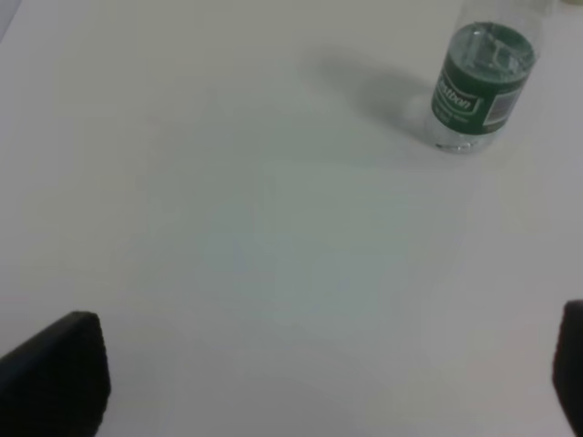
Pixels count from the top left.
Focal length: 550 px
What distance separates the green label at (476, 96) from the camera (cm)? ~36.6 cm.
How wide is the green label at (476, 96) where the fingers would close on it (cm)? ~5.2 cm.
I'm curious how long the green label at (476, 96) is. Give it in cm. ~7.9 cm.
